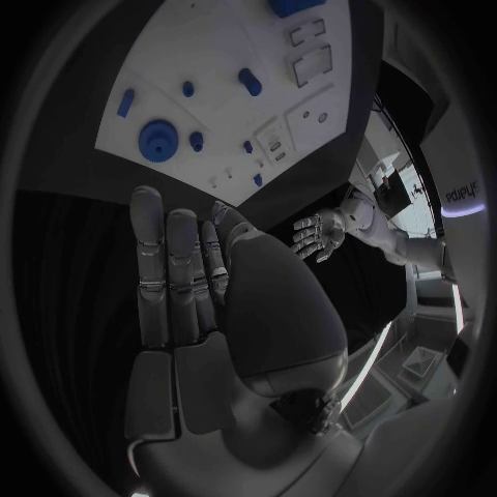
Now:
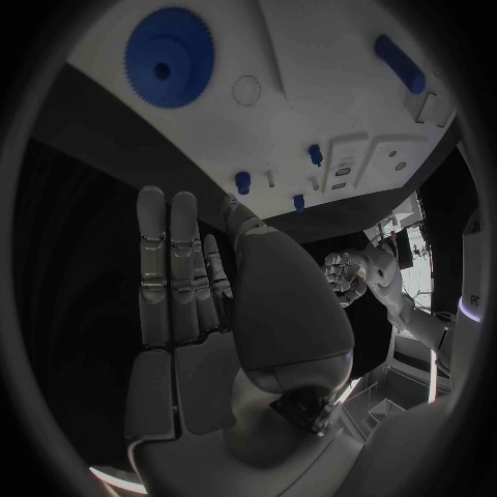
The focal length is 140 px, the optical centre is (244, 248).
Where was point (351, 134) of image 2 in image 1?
[265, 122]
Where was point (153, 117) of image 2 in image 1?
[155, 167]
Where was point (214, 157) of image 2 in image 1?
[192, 175]
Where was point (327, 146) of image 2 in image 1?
[254, 138]
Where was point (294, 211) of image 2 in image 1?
[261, 189]
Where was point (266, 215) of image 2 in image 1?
[240, 200]
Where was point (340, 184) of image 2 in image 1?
[280, 155]
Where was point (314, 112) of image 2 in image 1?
[233, 127]
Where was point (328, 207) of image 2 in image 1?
[288, 175]
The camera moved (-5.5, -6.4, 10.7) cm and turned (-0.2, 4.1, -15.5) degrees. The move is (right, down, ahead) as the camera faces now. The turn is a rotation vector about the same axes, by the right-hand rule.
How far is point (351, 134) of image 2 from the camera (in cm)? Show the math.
Same point in image 1: (265, 122)
Lens distortion: too large to triangulate
Depth by eye ≈ 11.5 cm
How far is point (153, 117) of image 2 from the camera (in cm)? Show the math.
Same point in image 1: (155, 167)
Lens distortion: too large to triangulate
Depth by eye ≈ 8.9 cm
